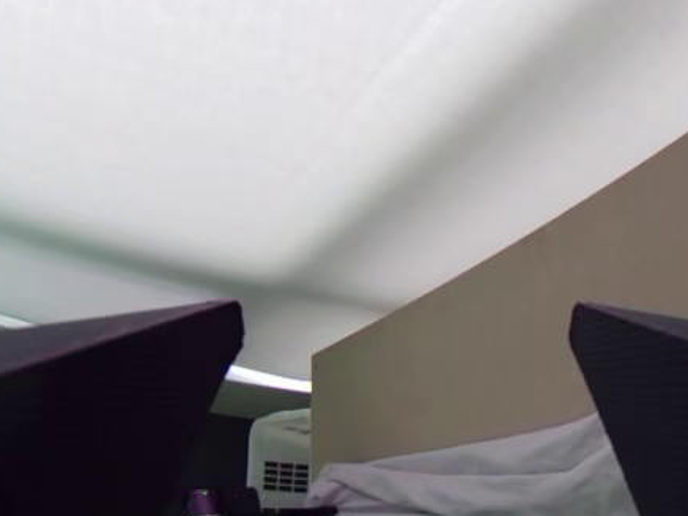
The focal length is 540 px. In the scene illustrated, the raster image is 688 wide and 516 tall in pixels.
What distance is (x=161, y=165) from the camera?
619mm

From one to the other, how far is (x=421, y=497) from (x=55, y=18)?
67.1cm

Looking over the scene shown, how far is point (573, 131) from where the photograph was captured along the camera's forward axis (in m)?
0.55

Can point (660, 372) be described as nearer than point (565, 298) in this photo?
Yes

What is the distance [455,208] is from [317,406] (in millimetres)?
495

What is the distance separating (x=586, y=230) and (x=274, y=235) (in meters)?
0.43

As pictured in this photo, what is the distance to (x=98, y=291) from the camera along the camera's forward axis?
3.168 ft

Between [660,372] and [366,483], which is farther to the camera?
[366,483]

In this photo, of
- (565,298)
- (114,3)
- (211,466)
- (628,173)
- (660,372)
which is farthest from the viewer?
(211,466)

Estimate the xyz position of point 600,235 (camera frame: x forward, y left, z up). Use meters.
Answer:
(0.489, -0.250, 0.017)

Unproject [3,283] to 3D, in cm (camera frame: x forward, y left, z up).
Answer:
(94.5, 69.4, -7.7)

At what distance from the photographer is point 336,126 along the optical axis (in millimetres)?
559

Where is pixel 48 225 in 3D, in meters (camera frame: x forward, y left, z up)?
(0.743, 0.456, 0.034)

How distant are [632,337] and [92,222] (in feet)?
2.57

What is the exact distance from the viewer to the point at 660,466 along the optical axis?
0.07 m

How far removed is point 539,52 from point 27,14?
0.49 meters

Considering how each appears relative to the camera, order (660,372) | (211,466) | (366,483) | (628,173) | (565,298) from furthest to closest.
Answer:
(211,466), (366,483), (565,298), (628,173), (660,372)

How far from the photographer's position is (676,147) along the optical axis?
419 mm

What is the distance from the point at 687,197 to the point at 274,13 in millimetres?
396

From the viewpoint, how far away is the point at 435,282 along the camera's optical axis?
908 mm

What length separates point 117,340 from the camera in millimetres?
71

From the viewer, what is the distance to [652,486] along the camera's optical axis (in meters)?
0.07

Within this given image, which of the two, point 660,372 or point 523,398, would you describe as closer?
point 660,372
